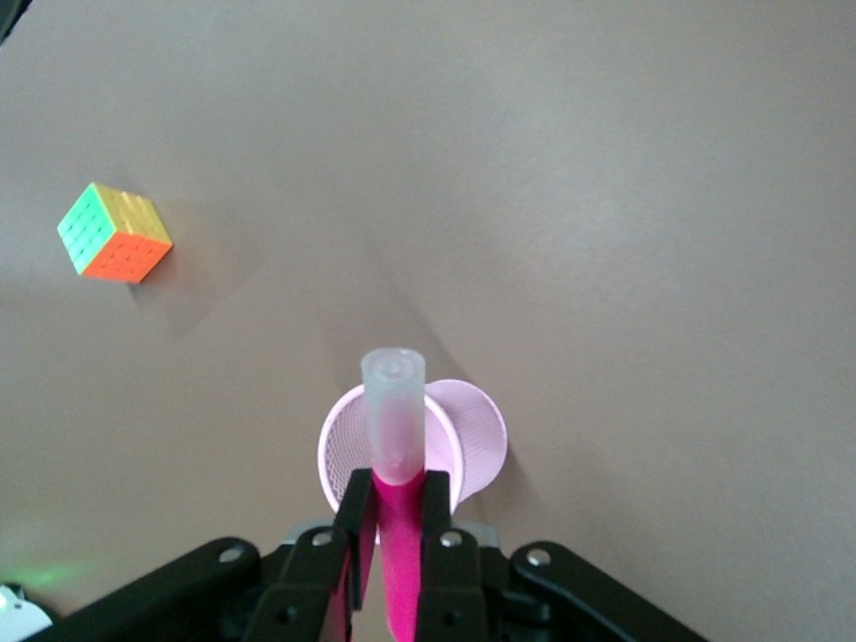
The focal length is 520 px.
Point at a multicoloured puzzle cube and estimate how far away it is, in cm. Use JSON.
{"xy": [114, 237], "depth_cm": 44.1}
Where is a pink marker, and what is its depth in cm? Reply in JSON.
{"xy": [393, 371], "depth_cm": 13.0}
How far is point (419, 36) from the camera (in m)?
0.393
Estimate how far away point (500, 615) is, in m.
0.108
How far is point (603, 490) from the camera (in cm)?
32.4
